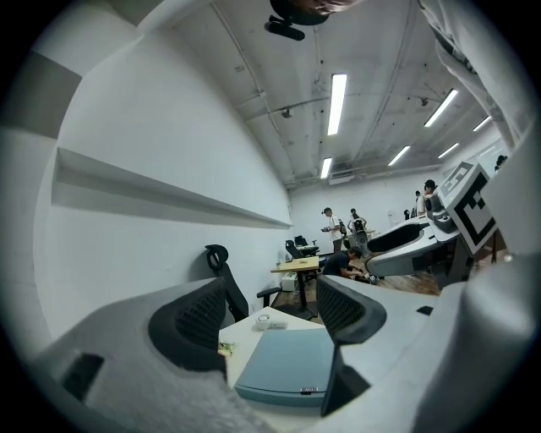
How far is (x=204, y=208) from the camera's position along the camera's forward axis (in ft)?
3.206

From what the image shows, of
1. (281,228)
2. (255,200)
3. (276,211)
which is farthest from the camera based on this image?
(281,228)

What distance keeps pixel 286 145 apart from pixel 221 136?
2.266m

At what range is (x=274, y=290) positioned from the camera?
117.1cm

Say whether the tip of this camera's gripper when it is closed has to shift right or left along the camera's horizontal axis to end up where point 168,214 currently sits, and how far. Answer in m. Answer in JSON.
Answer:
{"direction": "left", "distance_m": 0.615}

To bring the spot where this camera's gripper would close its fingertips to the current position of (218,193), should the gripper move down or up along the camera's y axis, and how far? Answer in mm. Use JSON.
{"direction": "up", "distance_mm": 220}

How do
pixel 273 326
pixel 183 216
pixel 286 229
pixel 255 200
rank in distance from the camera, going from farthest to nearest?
1. pixel 286 229
2. pixel 255 200
3. pixel 183 216
4. pixel 273 326

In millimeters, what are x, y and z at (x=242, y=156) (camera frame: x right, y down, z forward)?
(-347, -747, 1549)

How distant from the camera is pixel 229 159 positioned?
3.978ft

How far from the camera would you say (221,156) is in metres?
1.082

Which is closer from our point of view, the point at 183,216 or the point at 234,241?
the point at 183,216

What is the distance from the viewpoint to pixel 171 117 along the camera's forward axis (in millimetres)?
545

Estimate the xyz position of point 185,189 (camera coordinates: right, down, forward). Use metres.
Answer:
(-0.478, -0.140, 0.646)

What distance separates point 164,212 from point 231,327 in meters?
0.717

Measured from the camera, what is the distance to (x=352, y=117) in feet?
7.343

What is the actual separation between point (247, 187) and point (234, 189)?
1.136 feet

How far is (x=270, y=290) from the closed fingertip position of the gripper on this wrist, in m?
1.286

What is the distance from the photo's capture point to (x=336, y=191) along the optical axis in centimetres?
495.6

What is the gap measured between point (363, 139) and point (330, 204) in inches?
107.30

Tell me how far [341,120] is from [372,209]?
12.382 feet

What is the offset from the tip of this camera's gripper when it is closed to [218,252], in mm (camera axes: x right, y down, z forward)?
(-316, 180, 619)

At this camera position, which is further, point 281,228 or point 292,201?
point 292,201

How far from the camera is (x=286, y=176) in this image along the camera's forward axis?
14.213ft

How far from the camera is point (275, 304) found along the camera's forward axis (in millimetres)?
1927

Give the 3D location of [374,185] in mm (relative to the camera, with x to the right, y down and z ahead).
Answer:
(4498, -1220, 4414)

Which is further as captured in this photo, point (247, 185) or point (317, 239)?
point (317, 239)

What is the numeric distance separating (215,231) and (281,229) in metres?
2.661
